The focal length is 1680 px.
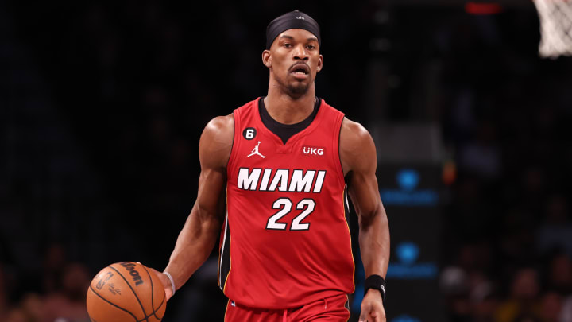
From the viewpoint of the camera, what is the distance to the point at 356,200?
30.9 ft

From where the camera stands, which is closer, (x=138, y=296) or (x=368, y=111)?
(x=138, y=296)

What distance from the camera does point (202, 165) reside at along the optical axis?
9383 millimetres

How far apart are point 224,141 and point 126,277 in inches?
38.8

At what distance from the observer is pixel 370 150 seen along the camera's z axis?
9.21 meters

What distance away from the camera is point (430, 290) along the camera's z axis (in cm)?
1747

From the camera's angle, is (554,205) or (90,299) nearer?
(90,299)

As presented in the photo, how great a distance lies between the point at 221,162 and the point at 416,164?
8.55 metres

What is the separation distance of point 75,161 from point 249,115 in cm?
1325

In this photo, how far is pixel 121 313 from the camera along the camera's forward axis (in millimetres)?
8641

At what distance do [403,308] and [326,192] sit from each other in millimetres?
8607

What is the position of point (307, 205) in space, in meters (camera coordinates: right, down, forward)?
(0.12, 0.24, 8.95)

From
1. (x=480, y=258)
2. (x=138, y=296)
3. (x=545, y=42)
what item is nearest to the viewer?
(x=138, y=296)

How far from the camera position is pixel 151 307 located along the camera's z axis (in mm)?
8789

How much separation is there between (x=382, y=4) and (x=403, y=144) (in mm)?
1550

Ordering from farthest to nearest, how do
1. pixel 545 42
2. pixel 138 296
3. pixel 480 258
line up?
pixel 480 258
pixel 545 42
pixel 138 296

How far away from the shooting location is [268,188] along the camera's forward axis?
8.97 meters

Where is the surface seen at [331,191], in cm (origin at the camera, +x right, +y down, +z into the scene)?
(25, 16, 901)

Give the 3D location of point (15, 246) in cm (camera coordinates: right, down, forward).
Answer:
(-319, 100, 1977)

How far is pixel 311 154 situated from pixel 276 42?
660 mm

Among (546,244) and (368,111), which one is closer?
(368,111)

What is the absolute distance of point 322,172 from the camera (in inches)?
353

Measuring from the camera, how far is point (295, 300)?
888 centimetres
